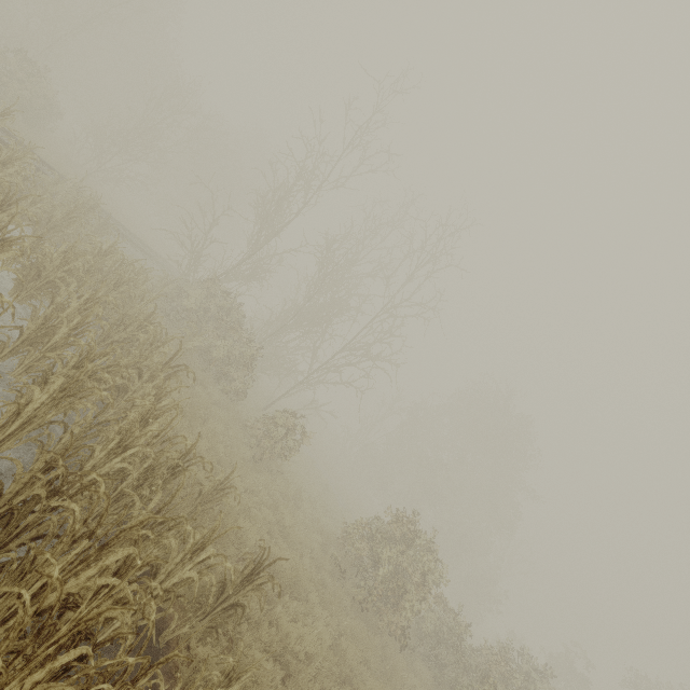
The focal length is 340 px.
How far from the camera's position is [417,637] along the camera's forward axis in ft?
42.7

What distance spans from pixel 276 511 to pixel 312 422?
29131mm

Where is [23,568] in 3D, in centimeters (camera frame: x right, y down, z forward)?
(-286, 199, 306)

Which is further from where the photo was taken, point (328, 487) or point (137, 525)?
point (328, 487)

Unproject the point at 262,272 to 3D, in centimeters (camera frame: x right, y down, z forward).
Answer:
(-450, -397, 1884)

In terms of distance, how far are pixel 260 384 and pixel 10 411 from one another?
72.9 feet

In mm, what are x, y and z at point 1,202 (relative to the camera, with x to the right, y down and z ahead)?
(-6116, -2544, 6145)

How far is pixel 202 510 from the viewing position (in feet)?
20.6

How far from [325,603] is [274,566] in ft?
6.96

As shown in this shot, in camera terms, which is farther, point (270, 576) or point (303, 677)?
point (303, 677)

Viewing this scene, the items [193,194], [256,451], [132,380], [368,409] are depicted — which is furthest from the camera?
[368,409]

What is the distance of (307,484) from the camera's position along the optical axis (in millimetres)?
17453

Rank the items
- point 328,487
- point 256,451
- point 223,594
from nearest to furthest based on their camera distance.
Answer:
point 223,594 → point 256,451 → point 328,487

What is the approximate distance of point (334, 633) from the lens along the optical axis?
339 inches

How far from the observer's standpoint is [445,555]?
100 feet

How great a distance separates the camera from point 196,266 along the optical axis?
16734 mm

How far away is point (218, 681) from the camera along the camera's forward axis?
366cm

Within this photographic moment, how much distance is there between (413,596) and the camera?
36.7 ft

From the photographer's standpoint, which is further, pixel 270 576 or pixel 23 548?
pixel 270 576

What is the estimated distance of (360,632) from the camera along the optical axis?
349 inches
